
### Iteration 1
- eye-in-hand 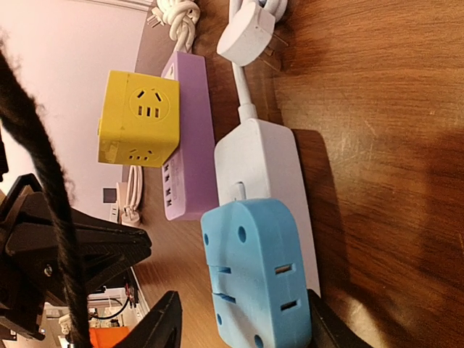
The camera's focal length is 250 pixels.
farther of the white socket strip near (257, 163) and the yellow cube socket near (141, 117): the yellow cube socket
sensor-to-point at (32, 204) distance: 10.9cm

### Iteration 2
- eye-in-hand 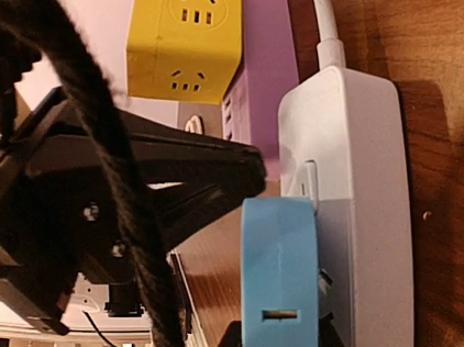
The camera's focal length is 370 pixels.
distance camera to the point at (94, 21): 68.1cm
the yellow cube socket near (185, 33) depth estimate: 17.4cm
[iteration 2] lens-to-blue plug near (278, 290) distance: 7.5cm
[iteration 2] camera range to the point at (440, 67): 9.7cm

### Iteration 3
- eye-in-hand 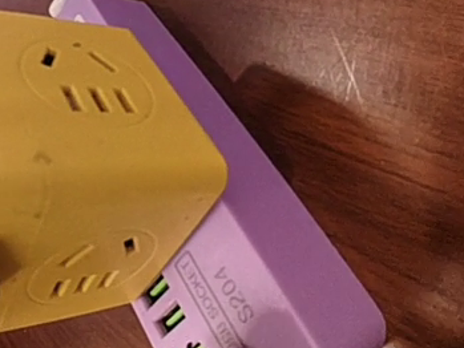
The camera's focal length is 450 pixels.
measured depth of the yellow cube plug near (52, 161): 7.0cm
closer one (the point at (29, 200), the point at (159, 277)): the point at (29, 200)

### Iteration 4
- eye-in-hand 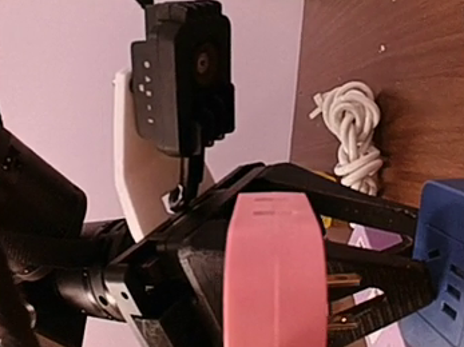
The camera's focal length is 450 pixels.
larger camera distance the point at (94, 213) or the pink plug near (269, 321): the point at (94, 213)
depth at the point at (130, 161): 17.1cm
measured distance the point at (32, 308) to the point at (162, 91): 16.2cm

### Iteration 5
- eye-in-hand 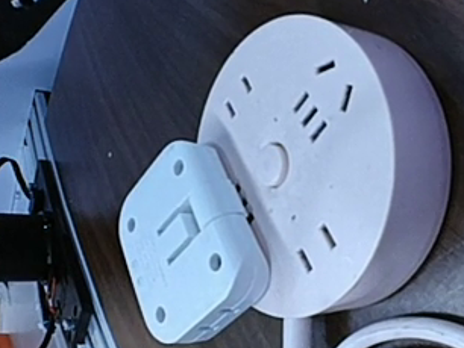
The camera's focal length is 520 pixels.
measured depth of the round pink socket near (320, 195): 14.9cm
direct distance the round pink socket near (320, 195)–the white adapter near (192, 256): 5.1cm
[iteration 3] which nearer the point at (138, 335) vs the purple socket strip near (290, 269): the purple socket strip near (290, 269)
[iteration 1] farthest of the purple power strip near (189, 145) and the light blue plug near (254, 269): the purple power strip
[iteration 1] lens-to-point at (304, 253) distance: 10.6cm
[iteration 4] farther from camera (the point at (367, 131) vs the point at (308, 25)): the point at (308, 25)
